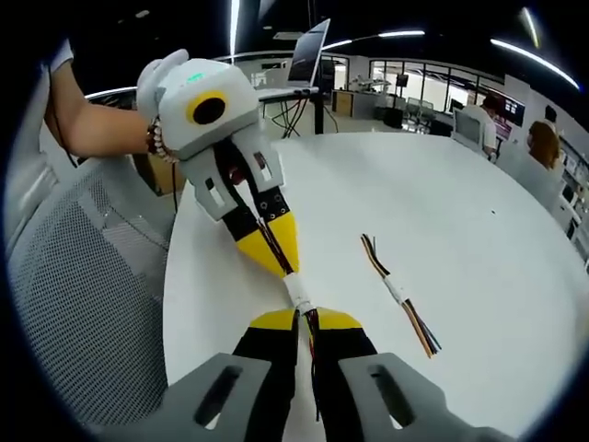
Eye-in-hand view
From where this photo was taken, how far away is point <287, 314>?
Approximately 0.103 m.
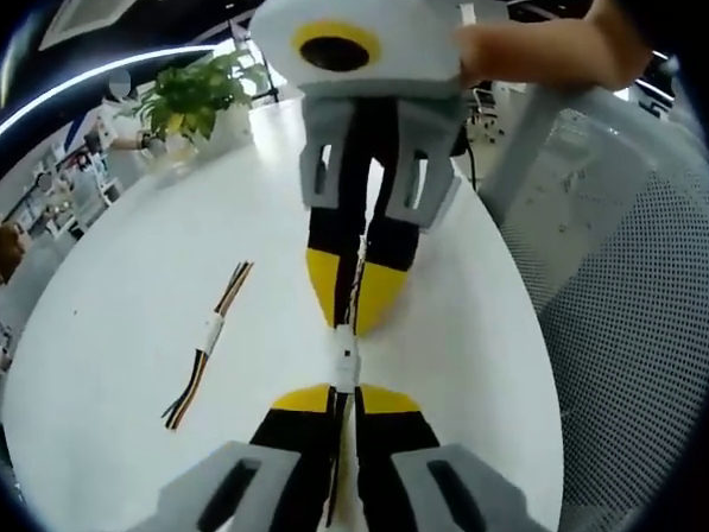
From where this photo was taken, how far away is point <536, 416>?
Approximately 0.096 m.
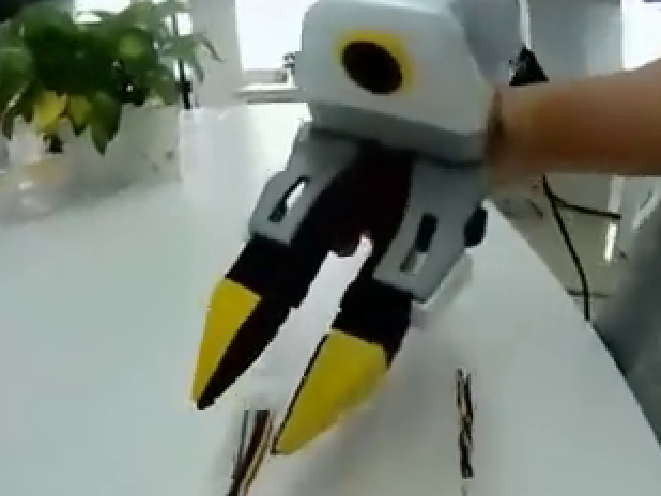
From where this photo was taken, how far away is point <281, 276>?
Approximately 0.174 m.
